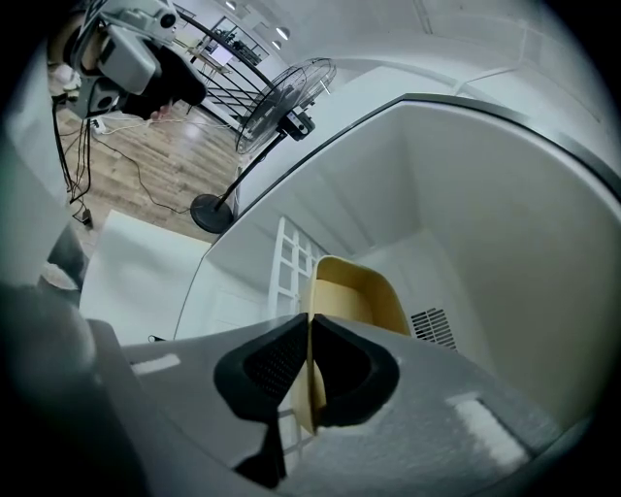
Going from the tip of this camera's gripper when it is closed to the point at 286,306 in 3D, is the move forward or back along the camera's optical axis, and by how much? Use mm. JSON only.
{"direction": "forward", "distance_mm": 27}

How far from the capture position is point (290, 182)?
16.6cm

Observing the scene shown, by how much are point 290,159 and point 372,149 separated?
3.573 feet

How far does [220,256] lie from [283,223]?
16.7 centimetres

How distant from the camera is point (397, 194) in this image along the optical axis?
176 millimetres

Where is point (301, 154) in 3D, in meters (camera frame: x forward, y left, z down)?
(0.970, 0.072, -0.656)

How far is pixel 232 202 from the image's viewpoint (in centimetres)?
143.2

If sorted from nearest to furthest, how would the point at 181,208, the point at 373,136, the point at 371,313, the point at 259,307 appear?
1. the point at 373,136
2. the point at 371,313
3. the point at 259,307
4. the point at 181,208

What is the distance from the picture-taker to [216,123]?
5.953 feet

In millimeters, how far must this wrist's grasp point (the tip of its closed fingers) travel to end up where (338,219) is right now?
144

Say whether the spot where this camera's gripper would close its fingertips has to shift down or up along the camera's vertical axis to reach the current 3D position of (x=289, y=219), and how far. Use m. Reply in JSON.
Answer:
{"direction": "up", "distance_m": 0.088}

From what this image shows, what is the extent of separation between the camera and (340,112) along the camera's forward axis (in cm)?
90.8

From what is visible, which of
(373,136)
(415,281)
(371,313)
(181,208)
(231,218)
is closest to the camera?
(373,136)

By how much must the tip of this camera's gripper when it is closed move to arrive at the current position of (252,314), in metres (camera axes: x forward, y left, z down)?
(0.204, 0.130, 0.112)

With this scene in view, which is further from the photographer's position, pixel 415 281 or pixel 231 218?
pixel 231 218

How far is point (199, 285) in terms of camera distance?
24.4 cm

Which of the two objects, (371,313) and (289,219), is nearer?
(371,313)

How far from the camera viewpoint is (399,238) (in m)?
0.23

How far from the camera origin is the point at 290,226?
0.20 m

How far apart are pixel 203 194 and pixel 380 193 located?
1.52 meters

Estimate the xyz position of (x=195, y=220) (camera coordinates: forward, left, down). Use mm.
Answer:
(1017, 953, -197)

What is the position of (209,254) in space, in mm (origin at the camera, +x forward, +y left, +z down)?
(262, 207, 21)

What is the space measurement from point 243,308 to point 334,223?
27.0 cm

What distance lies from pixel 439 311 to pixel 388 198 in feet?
0.56

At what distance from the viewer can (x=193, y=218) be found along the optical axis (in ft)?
3.33

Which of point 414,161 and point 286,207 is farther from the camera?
point 286,207

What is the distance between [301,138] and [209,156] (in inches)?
56.56
